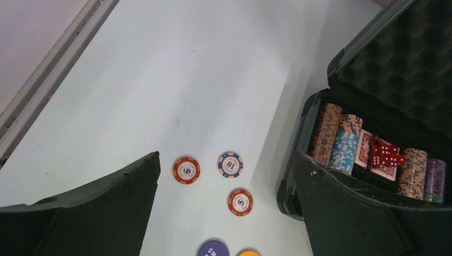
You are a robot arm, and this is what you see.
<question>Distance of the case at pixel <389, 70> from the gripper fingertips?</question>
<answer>335 mm.</answer>
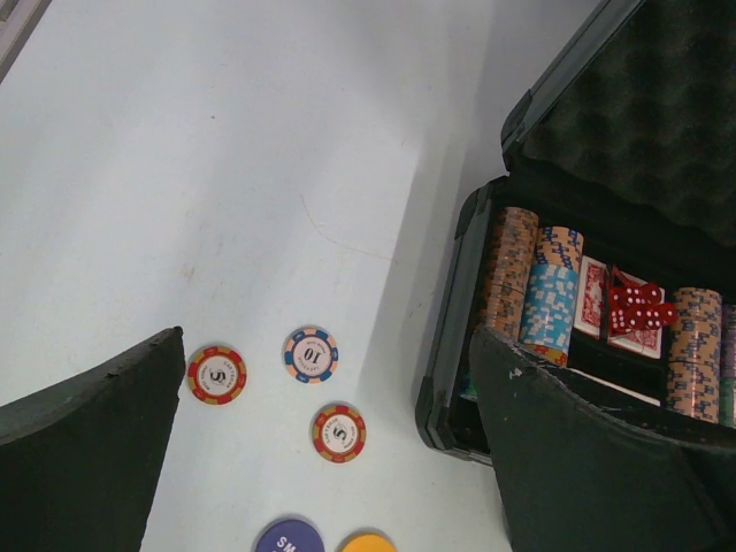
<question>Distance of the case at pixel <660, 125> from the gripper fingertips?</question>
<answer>337 mm.</answer>
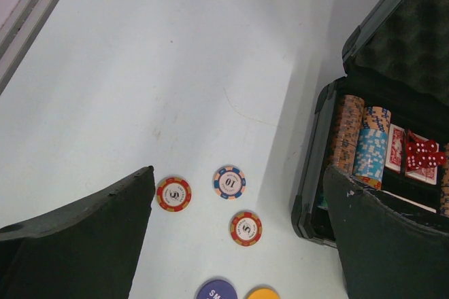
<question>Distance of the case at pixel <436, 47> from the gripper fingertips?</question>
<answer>337 mm.</answer>
